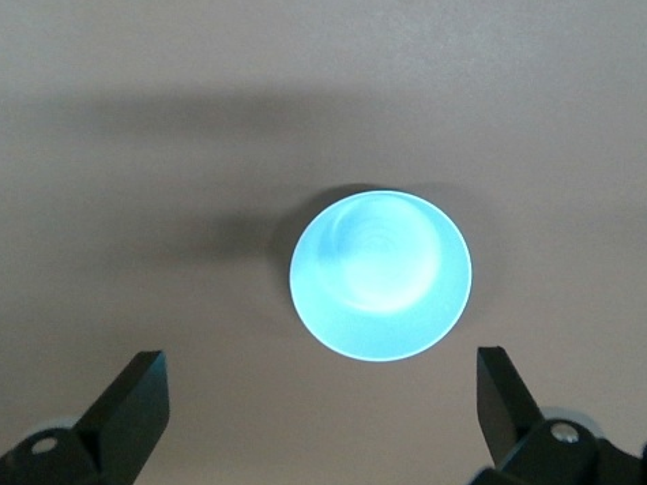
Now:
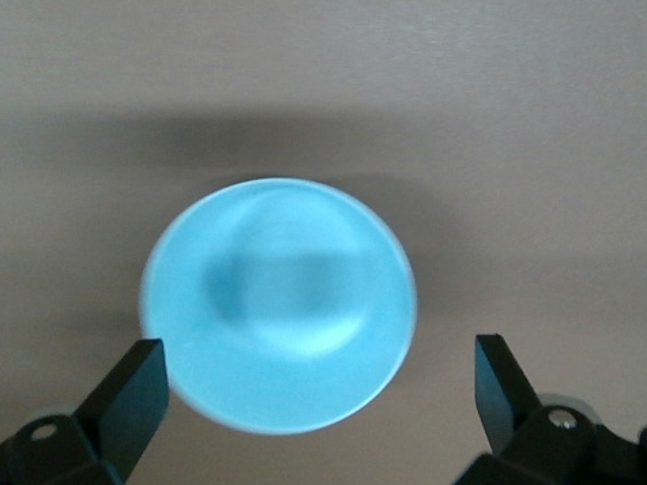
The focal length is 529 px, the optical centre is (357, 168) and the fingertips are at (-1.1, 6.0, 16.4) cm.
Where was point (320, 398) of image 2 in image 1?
[403, 338]
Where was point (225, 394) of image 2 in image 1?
[338, 335]
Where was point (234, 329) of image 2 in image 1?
[338, 291]
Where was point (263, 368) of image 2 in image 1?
[360, 318]
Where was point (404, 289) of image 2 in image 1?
[464, 262]
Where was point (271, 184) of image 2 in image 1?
[366, 191]
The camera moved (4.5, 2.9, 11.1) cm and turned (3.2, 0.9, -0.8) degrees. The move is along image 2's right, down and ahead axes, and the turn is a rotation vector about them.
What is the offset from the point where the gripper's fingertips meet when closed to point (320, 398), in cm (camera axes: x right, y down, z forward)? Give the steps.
Match in image 1: (403, 338)
Lens distortion: small
With the camera's turn undone = (403, 338) rotated by (-3.2, -0.9, 0.8) degrees = (393, 372)
Disparity in x = 393 - 320 = 73 px
Pixels from centre = 393 - 357 = 36 px
Depth = (focal length * move right - pixels from centre * move ahead) / disparity = (529 * 4.5 - 36 * 11.1) / 73 = (2380.5 - 399.6) / 73 = 1980.9 / 73 = 27.1 cm
Right of the camera = (x - centre x) * depth / focal length = (320 - 357) * 27.1 / 529 = -1.9 cm
Down from the camera = (y - centre y) * depth / focal length = (398 - 168) * 27.1 / 529 = 11.8 cm
From the fingertips = (right, down, depth) - fingertips = (-1.9, 11.8, 27.1) - (-1.1, 6.0, 16.4) = (-0.8, 5.8, 10.7) cm
Between the fingers? no
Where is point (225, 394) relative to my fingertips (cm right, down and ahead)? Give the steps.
Match in image 1: (338, 335)
Lens distortion: small
With the camera's turn undone = (338, 335) rotated by (-3.2, -0.9, 0.8) degrees = (327, 368)
Disparity in x = 327 - 225 = 102 px
Pixels from centre = 327 - 357 = -30 px
Depth = (focal length * move right - pixels from centre * move ahead) / disparity = (529 * 4.5 - (-30) * 11.1) / 102 = (2380.5 - (-333)) / 102 = 2713.5 / 102 = 26.6 cm
Right of the camera = (x - centre x) * depth / focal length = (225 - 357) * 26.6 / 529 = -6.6 cm
Down from the camera = (y - centre y) * depth / focal length = (394 - 168) * 26.6 / 529 = 11.4 cm
From the fingertips = (right, down, depth) - fingertips = (-6.6, 11.4, 26.6) - (-1.1, 6.0, 16.4) = (-5.5, 5.4, 10.2) cm
Between the fingers? no
